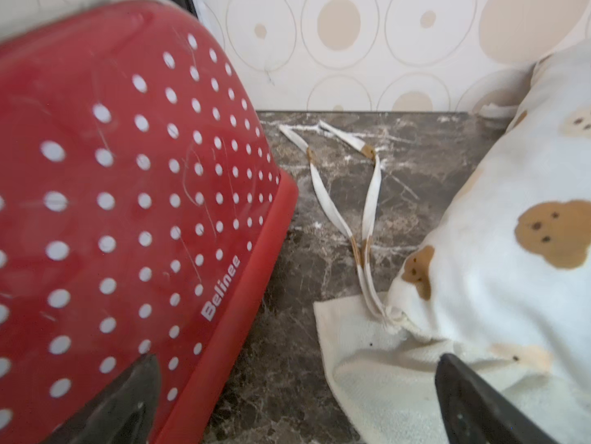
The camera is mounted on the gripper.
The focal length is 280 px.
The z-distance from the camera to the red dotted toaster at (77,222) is 10.7 cm.
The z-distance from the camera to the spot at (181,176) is 14.8 cm.
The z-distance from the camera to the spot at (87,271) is 11.1 cm.
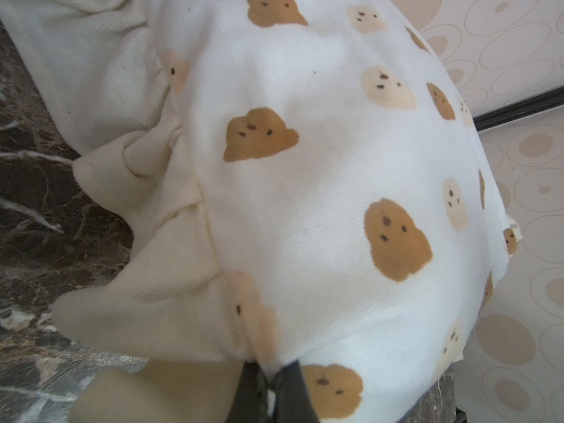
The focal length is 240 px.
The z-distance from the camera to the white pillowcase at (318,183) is 9.8 cm.
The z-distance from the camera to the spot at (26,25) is 14.7 cm.
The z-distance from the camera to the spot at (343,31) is 15.8 cm.
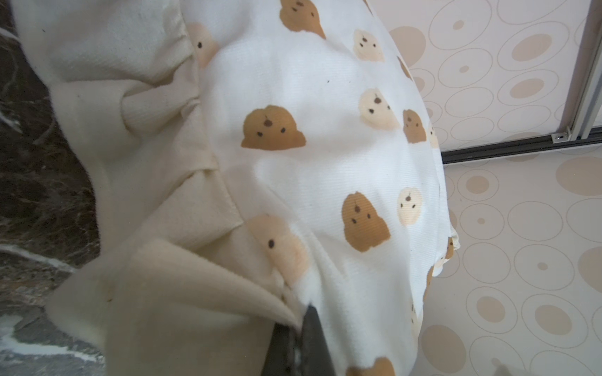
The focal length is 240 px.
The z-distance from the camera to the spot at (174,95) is 12.1 cm.
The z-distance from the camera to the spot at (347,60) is 17.8 cm.
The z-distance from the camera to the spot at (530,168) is 70.1 cm.
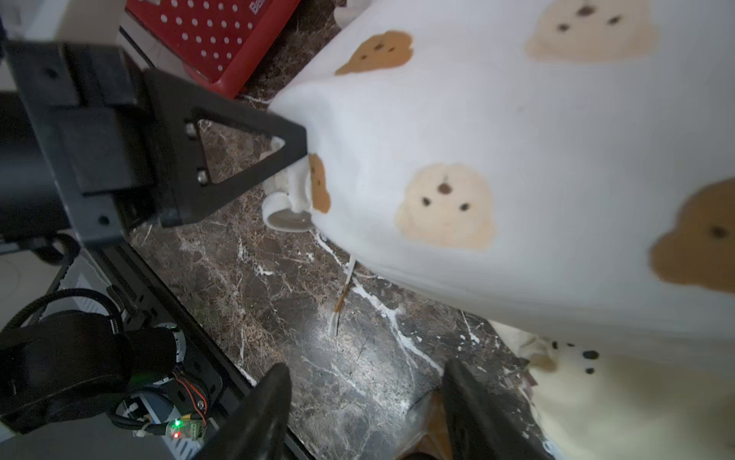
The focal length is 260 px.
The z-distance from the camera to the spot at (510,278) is 10.4 cm.
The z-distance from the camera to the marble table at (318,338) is 29.5 cm.
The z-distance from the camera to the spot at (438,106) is 11.0 cm.
